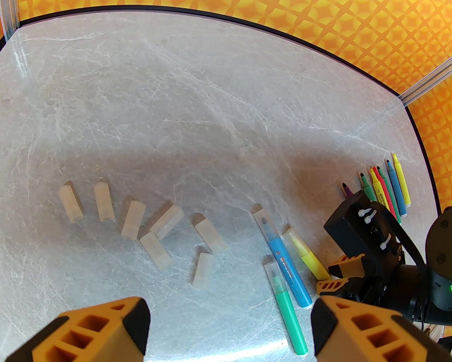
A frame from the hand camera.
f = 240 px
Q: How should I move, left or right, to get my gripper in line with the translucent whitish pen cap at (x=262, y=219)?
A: Right
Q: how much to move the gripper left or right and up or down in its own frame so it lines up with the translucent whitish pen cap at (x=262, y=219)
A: 5.4 cm to the right; 6.5 cm down
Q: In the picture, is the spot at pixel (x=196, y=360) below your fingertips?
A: Yes
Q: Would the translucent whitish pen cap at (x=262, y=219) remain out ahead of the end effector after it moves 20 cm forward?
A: No
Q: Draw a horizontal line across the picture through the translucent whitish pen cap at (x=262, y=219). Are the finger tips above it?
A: No
